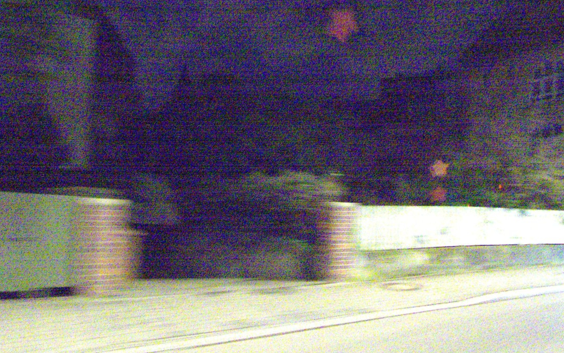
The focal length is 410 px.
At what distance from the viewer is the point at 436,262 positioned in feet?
33.5

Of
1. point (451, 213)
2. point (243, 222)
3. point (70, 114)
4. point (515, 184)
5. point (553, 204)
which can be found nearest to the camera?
point (451, 213)

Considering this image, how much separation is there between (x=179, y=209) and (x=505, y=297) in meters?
12.9

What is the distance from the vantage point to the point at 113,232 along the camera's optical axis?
6241mm

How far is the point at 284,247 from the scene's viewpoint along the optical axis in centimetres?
1060

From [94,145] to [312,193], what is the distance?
611 inches

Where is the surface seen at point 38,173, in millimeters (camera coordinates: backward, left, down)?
(-14209, 8772, -139)

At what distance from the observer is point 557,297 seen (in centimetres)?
805

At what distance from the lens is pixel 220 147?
637 inches

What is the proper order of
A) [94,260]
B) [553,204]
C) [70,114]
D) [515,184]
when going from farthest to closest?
[70,114] > [553,204] > [515,184] > [94,260]

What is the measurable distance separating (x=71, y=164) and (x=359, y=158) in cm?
3038

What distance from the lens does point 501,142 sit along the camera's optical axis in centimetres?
1338

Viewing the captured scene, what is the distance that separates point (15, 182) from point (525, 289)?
48.3ft

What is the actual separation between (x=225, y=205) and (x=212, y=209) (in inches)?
55.8

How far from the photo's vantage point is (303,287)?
7.80 meters

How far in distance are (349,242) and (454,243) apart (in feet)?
11.7

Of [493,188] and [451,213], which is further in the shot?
[493,188]

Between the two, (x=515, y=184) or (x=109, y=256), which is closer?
(x=109, y=256)

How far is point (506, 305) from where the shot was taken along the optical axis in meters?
7.17

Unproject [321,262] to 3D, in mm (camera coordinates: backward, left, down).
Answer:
(-8814, -821, 1741)

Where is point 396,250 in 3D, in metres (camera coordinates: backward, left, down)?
(-9.52, -2.55, 1.60)

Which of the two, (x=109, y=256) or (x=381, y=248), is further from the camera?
(x=381, y=248)

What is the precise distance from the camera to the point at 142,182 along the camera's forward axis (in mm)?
17011
